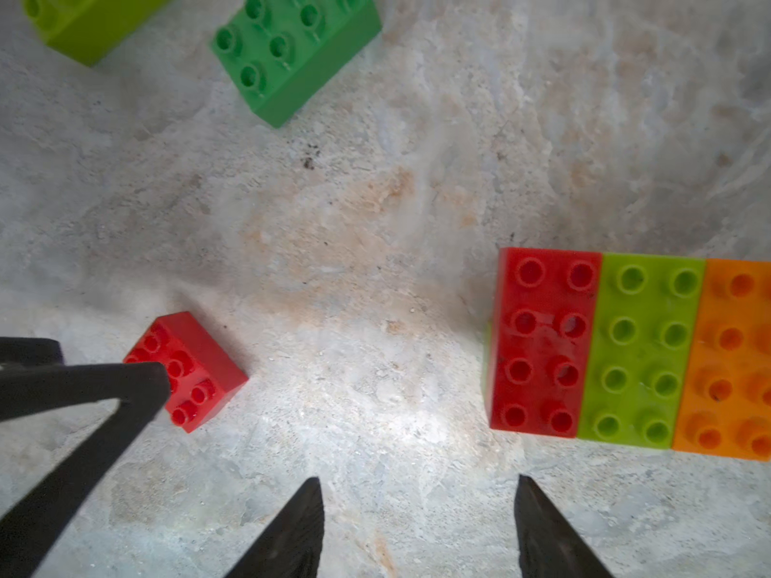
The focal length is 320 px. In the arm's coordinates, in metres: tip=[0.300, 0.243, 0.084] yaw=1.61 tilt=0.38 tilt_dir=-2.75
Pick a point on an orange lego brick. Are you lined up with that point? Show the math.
Orange lego brick: at (748, 344)
Spot straight below the gripper: (436, 395)
Gap right in the image ≈ 0.105 m
Gap up in the image ≈ 0.039 m
Image right, in the arm's axes = (cos(yaw), sin(yaw)) = (cos(1.61), sin(1.61)) = (-0.039, 0.999)
Image up, in the arm's axes = (-sin(yaw), cos(yaw)) = (-0.999, -0.039)
Move = gap right · image right + gap up · image up = 0.105 · (-0.039, 0.999) + 0.039 · (-0.999, -0.039) = (-0.043, 0.103) m
Target = tip + move = (0.300, 0.243) + (-0.043, 0.103) = (0.257, 0.346) m
Length of the move = √((-0.043)² + 0.103²) = 0.112 m
Lined up (within 0.02 m)? 0.112 ≥ 0.02, so no
